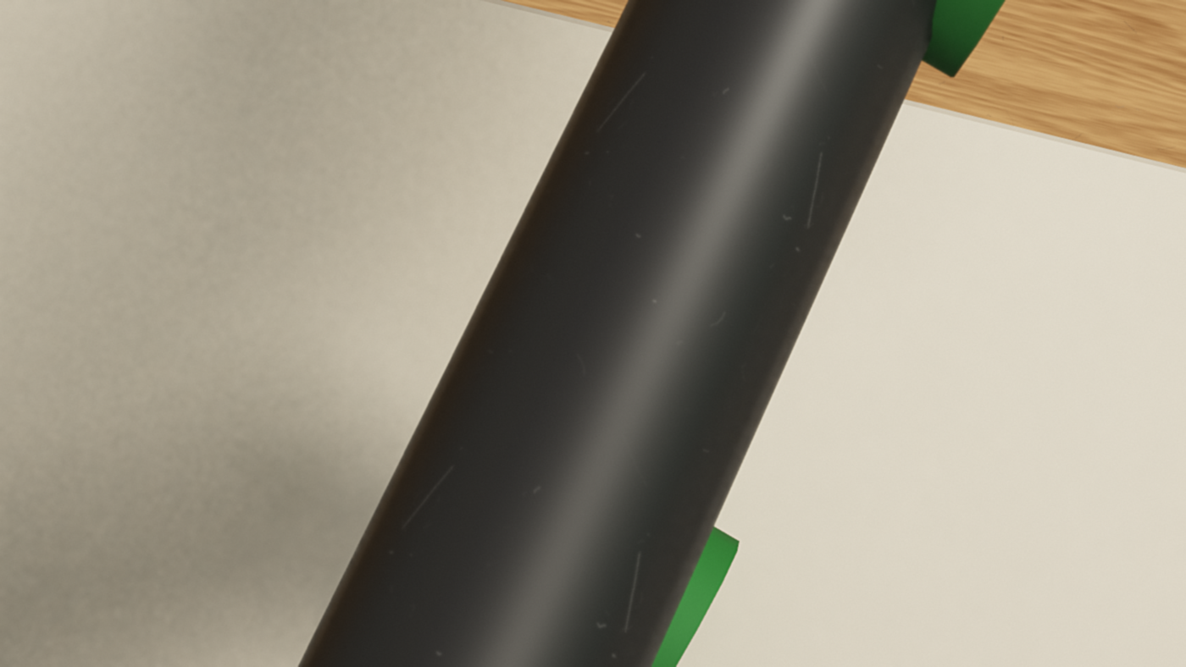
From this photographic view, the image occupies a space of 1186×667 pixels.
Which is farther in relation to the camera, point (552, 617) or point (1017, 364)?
point (1017, 364)

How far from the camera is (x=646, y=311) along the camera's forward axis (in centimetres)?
36.3

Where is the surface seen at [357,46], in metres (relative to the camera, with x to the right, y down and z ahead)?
(-0.072, -0.088, 0.800)

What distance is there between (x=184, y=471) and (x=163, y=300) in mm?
52

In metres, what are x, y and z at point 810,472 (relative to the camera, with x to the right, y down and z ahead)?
(0.066, 0.042, 0.791)

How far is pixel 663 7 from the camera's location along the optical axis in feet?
1.27

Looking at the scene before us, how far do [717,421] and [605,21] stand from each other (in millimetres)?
1216

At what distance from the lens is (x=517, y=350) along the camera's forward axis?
0.36 m

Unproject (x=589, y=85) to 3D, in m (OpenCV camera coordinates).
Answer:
(-0.001, -0.038, 0.394)

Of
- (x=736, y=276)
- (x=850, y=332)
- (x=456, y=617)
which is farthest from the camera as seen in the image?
(x=850, y=332)

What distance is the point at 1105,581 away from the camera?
0.79m

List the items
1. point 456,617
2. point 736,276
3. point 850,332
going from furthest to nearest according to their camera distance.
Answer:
point 850,332 > point 736,276 > point 456,617

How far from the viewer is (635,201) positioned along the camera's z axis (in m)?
0.37

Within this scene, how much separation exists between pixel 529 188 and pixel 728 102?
1.393 ft

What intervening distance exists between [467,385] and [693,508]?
0.118ft

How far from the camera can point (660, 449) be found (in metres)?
0.36

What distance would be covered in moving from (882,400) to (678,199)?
0.43 meters

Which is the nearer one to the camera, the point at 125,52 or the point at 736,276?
the point at 736,276

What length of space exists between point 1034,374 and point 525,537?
1.533ft

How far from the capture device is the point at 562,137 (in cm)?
39.2

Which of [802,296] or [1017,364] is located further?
[1017,364]

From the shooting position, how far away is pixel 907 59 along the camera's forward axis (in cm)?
39.3

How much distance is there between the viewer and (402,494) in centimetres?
36.2
